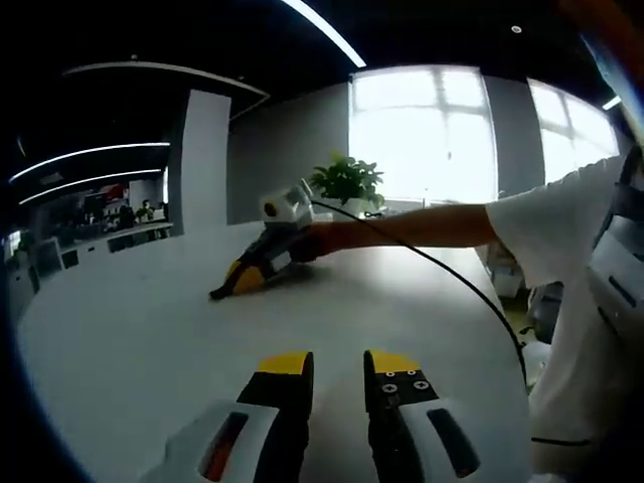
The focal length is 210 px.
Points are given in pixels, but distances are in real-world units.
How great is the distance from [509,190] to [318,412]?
2.53 meters

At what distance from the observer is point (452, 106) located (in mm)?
1729

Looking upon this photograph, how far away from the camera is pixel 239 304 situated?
10.20 inches

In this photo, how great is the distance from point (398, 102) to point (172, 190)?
3318 mm

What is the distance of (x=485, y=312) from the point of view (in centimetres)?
21.7

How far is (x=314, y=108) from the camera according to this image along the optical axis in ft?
8.11

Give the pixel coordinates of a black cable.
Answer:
(474, 287)

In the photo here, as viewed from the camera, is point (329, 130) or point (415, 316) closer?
point (415, 316)

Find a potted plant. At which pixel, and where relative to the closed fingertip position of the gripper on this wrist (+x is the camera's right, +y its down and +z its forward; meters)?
(348,182), offset (0.085, -0.385, 0.856)

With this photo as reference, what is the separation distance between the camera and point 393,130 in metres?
2.18

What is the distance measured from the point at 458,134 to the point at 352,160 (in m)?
1.74

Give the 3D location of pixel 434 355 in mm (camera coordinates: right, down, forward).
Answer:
(93, 93, 162)

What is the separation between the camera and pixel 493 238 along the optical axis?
0.864 ft

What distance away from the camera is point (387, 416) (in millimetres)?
56

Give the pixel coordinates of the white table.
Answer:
[131, 351]

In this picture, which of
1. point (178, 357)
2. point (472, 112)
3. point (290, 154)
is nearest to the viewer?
point (178, 357)

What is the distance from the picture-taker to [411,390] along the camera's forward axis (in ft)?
0.22

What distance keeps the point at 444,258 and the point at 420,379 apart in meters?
0.45

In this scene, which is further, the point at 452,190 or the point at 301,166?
the point at 301,166

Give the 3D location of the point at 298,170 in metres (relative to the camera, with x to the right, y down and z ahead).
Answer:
(-0.463, -1.155, 2.823)
